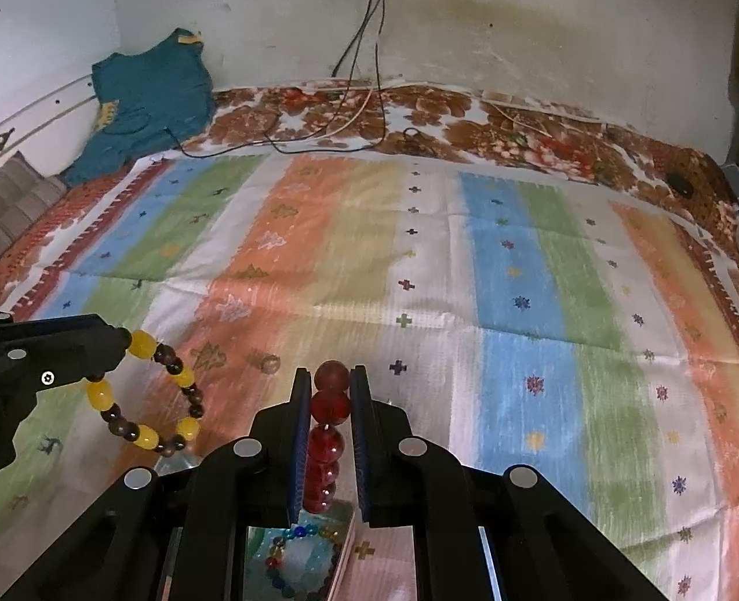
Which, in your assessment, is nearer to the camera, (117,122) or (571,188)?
(571,188)

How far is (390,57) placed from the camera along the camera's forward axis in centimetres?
81.6

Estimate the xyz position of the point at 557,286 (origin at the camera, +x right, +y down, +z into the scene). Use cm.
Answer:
(25.0, -1.7, 42.7)

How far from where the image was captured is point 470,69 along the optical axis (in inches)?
31.32

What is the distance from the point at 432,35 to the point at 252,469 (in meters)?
1.02

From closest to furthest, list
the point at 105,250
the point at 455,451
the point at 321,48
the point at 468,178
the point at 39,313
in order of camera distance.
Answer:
the point at 455,451, the point at 39,313, the point at 105,250, the point at 468,178, the point at 321,48

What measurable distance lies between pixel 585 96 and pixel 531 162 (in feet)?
1.23

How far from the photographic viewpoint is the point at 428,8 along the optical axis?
2.271ft

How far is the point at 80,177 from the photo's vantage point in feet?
2.07

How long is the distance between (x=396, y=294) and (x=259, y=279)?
16.7cm

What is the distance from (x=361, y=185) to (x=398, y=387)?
376 mm

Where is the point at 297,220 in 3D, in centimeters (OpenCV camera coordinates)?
(-10.6, -11.9, 50.9)

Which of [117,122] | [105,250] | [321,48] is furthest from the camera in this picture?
[321,48]

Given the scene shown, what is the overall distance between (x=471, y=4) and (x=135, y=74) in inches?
39.56

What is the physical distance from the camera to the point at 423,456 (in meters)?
0.08

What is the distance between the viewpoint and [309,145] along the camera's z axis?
69.9 centimetres

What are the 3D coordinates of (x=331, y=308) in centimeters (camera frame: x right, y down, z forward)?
(-4.1, 0.9, 39.0)

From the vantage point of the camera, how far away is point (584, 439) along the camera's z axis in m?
0.28

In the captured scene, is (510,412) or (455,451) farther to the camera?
(510,412)

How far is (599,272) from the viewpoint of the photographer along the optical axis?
45.3cm

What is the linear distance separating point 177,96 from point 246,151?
383 mm

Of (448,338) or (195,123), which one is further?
(195,123)

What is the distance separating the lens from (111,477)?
0.739 feet
